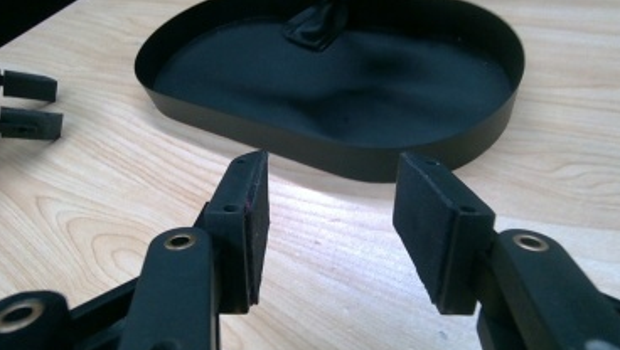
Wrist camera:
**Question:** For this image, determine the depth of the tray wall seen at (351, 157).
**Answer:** From the viewpoint of this photo, the tray wall seen at (351, 157) is 196 millimeters away.

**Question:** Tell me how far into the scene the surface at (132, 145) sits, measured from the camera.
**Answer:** Measured from the camera, the surface at (132, 145) is 275 millimeters away.

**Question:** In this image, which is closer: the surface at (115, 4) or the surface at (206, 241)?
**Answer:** Looking at the surface at (115, 4) and the surface at (206, 241), what sits nearer the lens is the surface at (206, 241).

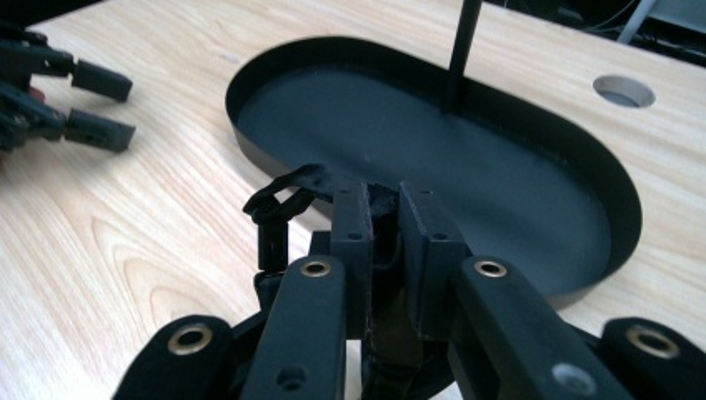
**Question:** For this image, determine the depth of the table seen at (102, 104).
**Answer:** From the viewpoint of this photo, the table seen at (102, 104) is 317 millimeters away.

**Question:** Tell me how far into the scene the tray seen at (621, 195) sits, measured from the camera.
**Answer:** Measured from the camera, the tray seen at (621, 195) is 218 millimeters away.

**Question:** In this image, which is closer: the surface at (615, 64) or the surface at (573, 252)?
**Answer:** Looking at the surface at (615, 64) and the surface at (573, 252), what sits nearer the lens is the surface at (573, 252).

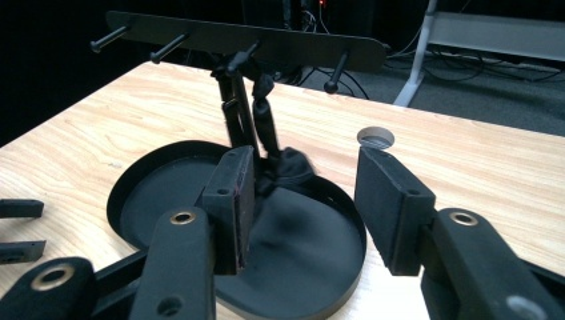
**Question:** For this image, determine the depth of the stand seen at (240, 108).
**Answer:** From the viewpoint of this photo, the stand seen at (240, 108) is 221 millimeters away.

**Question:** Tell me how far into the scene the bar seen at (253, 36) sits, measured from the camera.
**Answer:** Measured from the camera, the bar seen at (253, 36) is 211 millimeters away.

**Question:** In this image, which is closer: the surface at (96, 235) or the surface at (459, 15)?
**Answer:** Looking at the surface at (96, 235) and the surface at (459, 15), what sits nearer the lens is the surface at (96, 235).

